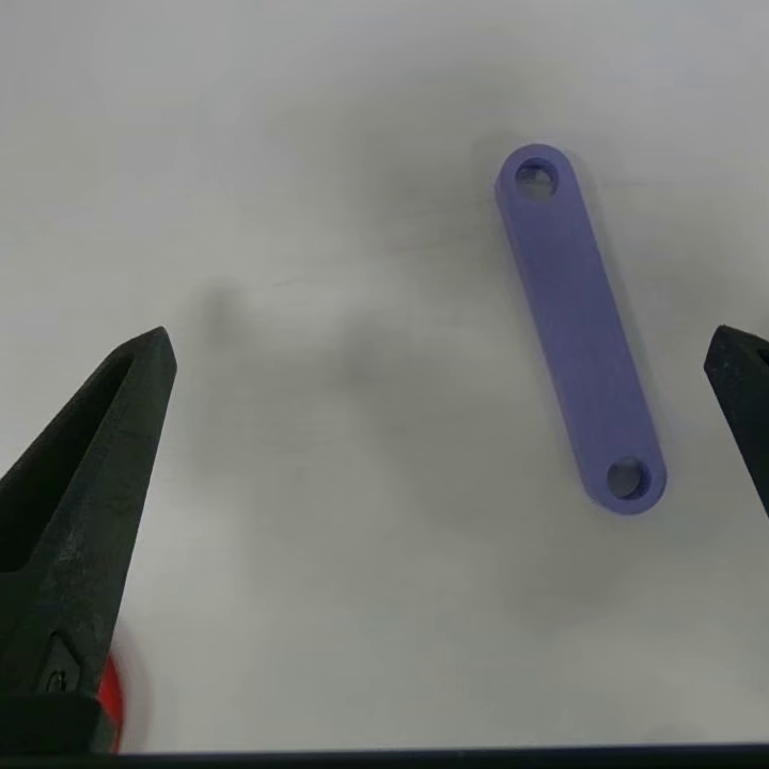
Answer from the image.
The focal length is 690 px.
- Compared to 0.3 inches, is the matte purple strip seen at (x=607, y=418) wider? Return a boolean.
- true
